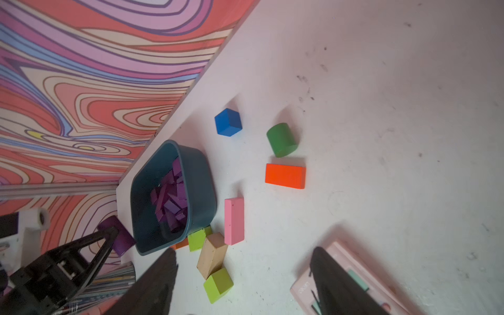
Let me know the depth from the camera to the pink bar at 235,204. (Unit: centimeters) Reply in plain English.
In this image, the depth of the pink bar at 235,204 is roughly 26.6 centimeters.
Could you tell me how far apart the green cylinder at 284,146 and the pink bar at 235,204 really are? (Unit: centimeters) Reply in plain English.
Measured point to point, the green cylinder at 284,146 and the pink bar at 235,204 are 11.4 centimeters apart.
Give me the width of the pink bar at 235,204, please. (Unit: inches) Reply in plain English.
The span of the pink bar at 235,204 from edge to edge is 1.2 inches.
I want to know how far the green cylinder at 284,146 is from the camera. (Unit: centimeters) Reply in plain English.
From the lens, the green cylinder at 284,146 is about 21.0 centimeters away.
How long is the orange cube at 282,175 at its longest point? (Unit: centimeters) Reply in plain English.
In the real world, the longest dimension of the orange cube at 282,175 is about 5.1 centimeters.
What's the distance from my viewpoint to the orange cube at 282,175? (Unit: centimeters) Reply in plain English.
The camera sees the orange cube at 282,175 at a depth of 22.5 centimeters.
